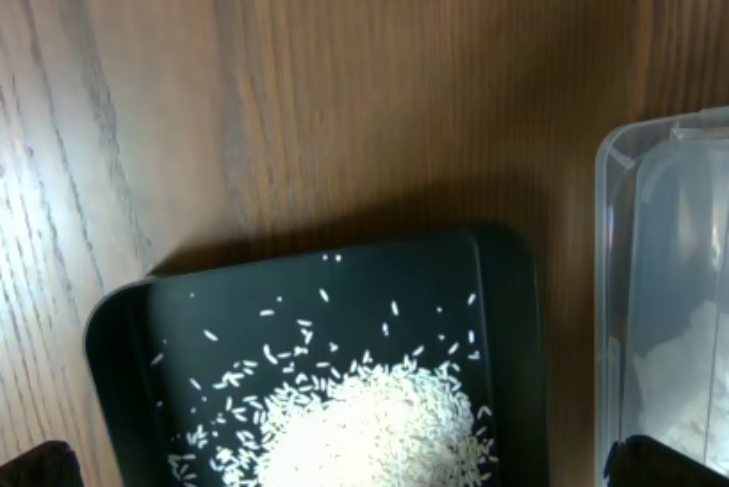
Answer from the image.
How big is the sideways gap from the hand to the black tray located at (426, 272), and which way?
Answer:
Roughly 4.1 cm right.
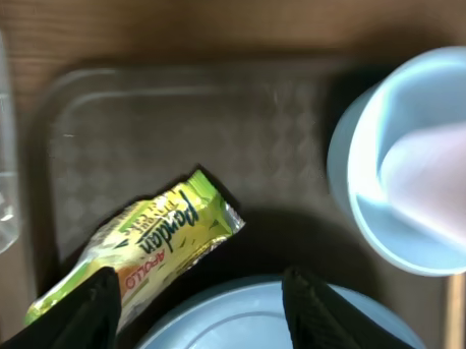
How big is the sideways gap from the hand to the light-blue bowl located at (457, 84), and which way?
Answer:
Roughly 14.9 cm right.
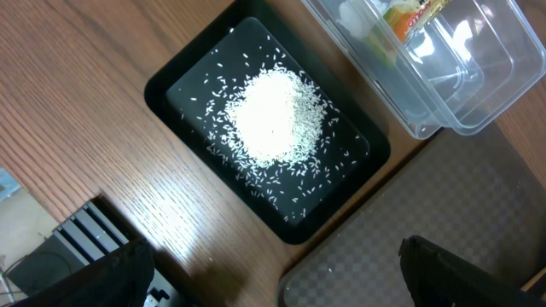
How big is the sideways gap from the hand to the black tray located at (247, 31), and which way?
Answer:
Roughly 3.7 cm left.
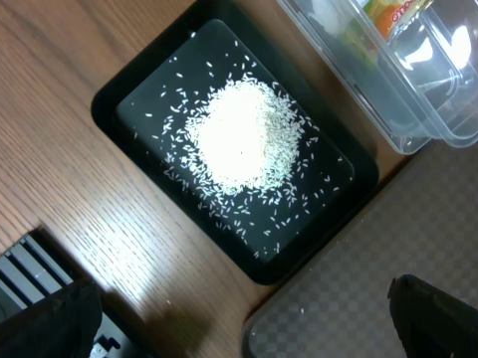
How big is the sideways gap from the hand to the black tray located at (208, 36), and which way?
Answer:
Roughly 4.0 cm left.
